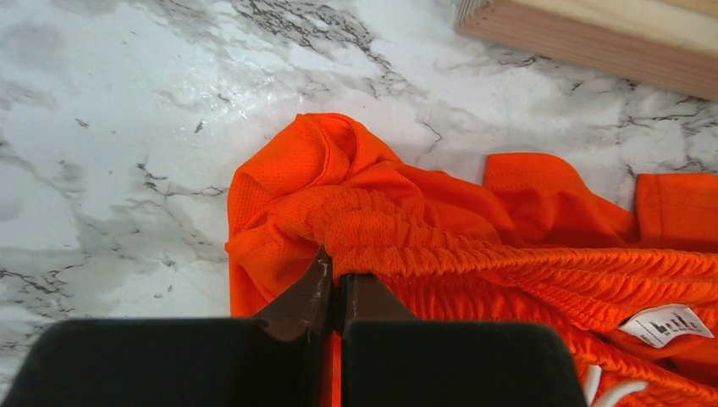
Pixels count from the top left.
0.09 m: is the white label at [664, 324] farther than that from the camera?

yes

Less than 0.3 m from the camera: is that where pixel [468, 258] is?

yes

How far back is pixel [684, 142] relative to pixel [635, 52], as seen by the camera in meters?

about 0.05 m

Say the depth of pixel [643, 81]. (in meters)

about 0.20 m

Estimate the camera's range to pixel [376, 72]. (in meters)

about 0.19 m

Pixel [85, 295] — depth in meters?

about 0.19 m

